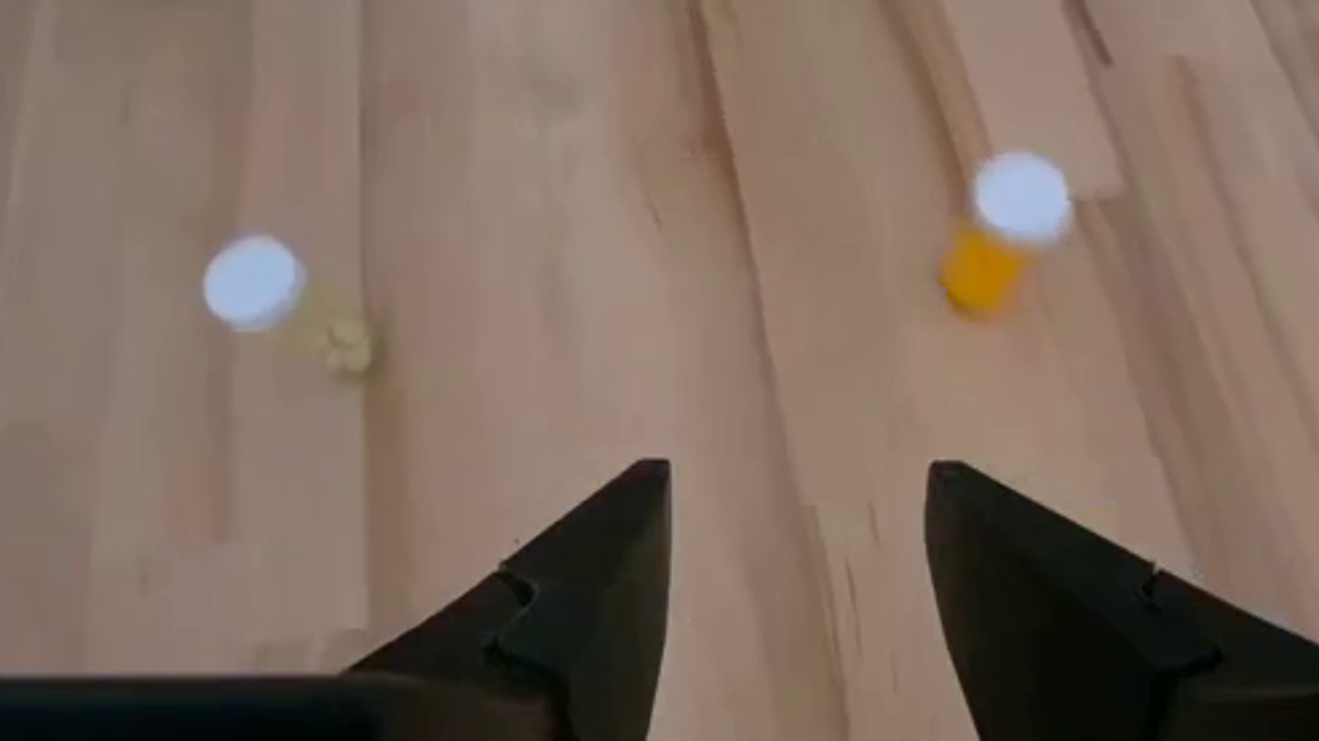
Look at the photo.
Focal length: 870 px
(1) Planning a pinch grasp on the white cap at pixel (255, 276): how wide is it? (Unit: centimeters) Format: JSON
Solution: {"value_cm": 2.6}
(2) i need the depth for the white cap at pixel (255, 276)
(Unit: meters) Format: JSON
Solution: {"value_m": 0.238}
